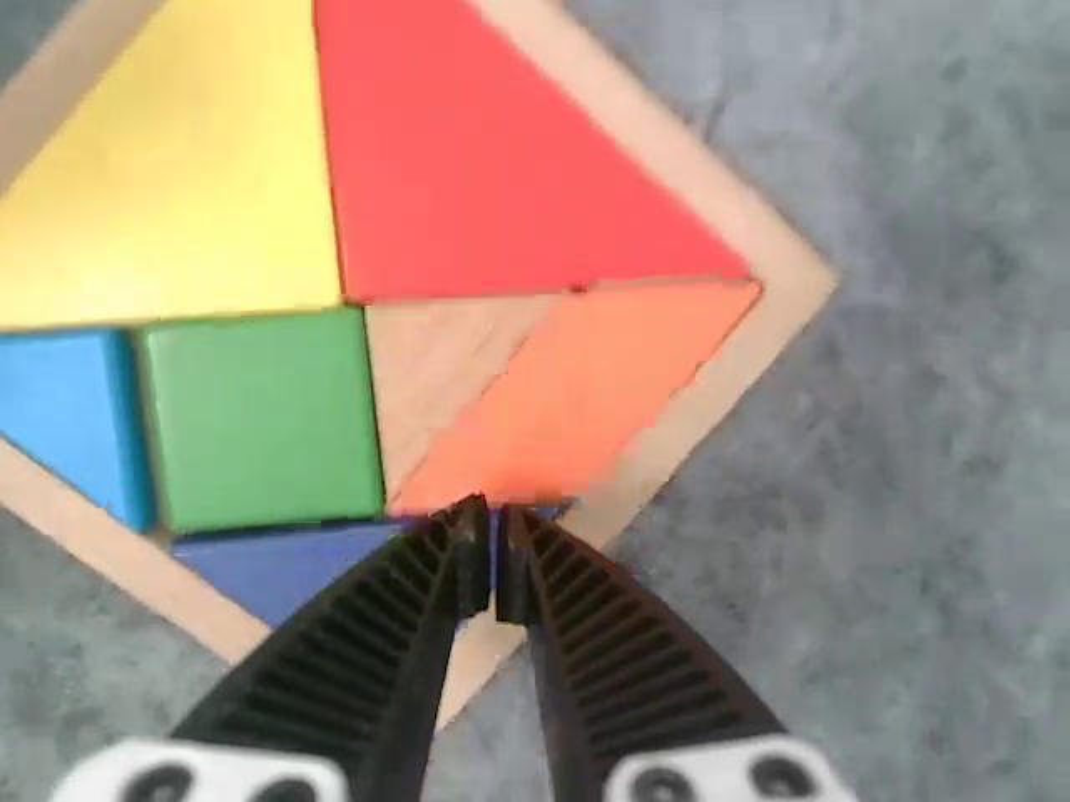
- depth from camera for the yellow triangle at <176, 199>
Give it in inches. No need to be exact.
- 5 in.
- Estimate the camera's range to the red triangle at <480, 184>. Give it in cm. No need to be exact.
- 12 cm.
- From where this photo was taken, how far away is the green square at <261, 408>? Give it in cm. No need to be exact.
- 12 cm.
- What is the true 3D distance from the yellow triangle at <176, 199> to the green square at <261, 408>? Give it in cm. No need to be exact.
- 3 cm.
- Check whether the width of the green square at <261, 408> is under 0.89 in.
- No.
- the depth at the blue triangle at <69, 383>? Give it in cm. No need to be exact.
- 12 cm.
